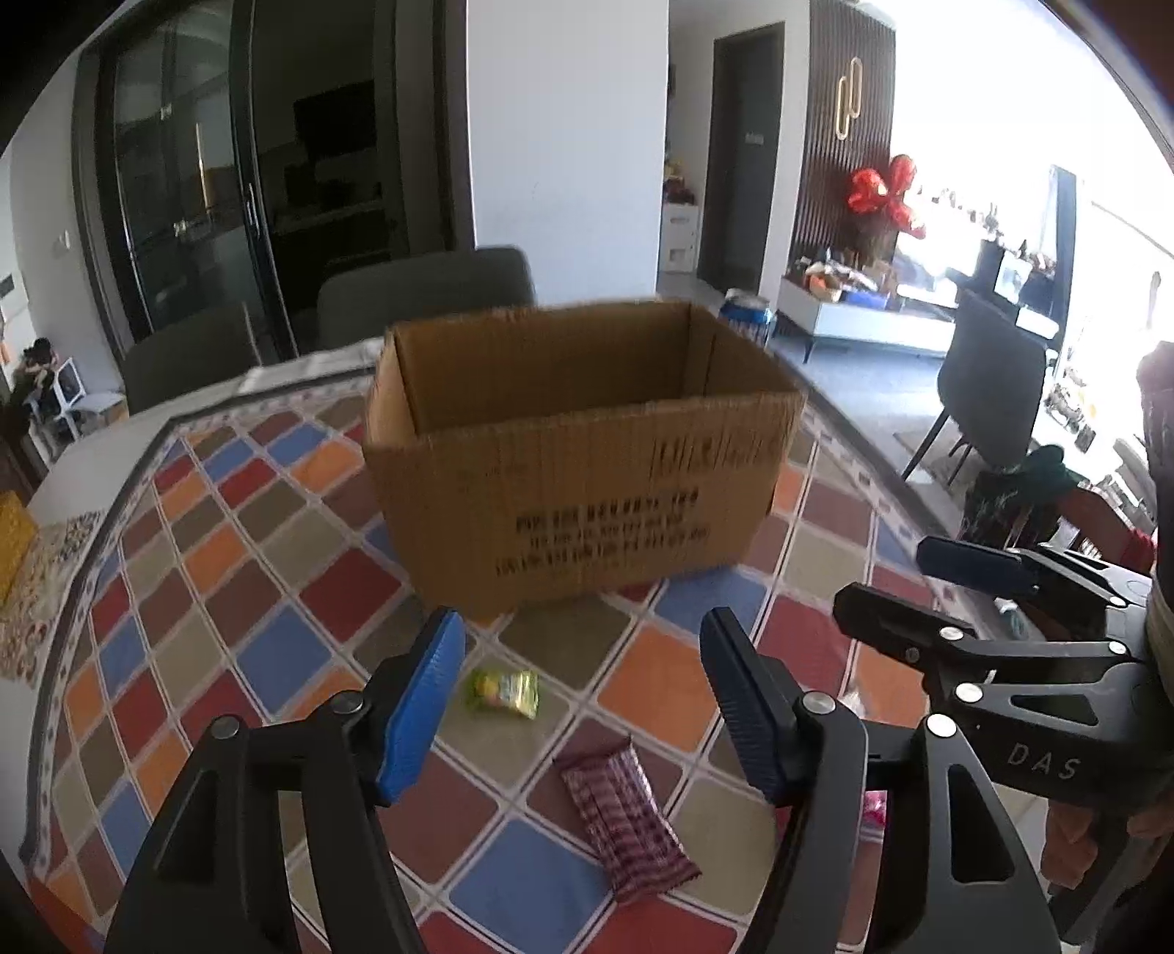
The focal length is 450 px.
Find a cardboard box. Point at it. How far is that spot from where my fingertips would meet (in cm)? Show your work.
Where the fingertips would meet: at (580, 617), depth ≈ 13.1 cm
Cardboard box: at (544, 455), depth ≈ 20.4 cm
Forward = object depth - fingertip depth = 20.4 - 13.1 = 7.3 cm
Right of the fingertips ≈ -1.7 cm
Down from the fingertips ≈ -5.5 cm
Total distance = √(forward² + right² + down²) = √(7.3² + (-1.7)² + (-5.5)²) = 9.3 cm
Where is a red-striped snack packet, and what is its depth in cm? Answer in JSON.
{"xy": [642, 856], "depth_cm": 17.7}
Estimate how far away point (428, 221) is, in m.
1.260
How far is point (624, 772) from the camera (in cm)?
21.3
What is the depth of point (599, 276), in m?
1.358
